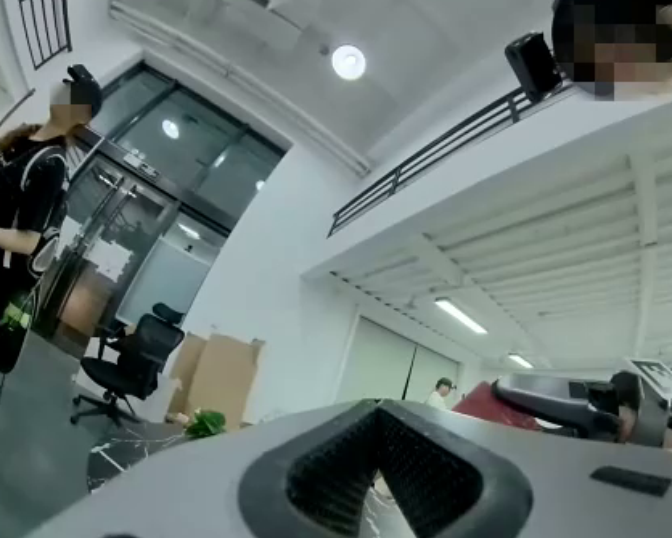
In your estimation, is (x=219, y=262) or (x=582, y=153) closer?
(x=582, y=153)

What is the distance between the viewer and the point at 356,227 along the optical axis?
2740mm

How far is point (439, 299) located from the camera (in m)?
2.73

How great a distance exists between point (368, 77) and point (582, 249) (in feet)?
14.04

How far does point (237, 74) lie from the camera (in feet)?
11.33

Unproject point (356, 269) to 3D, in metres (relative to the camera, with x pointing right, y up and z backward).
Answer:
(0.294, 0.002, -3.577)

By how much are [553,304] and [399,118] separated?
3975 mm

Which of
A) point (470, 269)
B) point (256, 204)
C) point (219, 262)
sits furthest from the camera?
point (256, 204)

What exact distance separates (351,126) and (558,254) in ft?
14.11

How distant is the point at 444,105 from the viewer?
10.315ft

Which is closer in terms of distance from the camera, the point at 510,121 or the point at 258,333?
the point at 510,121

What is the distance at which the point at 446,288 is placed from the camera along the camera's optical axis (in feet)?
10.16

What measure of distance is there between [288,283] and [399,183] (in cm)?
208.7

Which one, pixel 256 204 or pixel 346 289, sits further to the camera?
pixel 346 289

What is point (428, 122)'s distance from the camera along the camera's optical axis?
3474mm

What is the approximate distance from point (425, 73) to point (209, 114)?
382.1cm

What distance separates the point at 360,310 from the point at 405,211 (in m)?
2.51

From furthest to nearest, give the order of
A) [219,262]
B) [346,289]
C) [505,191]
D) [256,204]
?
[346,289] > [256,204] > [219,262] > [505,191]

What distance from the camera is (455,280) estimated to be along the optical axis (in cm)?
247.3

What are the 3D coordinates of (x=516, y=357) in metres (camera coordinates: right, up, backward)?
(3.454, -1.711, -3.705)

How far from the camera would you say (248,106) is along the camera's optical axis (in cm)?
380.7

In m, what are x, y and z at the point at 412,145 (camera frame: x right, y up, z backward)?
(1.180, 2.031, -3.582)

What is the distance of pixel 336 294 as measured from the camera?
399.7 centimetres
